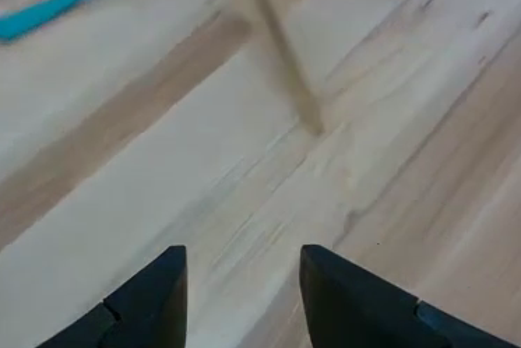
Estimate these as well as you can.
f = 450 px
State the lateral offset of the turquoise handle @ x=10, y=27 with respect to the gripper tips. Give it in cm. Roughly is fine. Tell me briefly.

Approximately 12 cm left.

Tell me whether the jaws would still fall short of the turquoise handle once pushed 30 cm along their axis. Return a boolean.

false

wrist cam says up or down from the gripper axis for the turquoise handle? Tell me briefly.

Up, as the camera sees it.

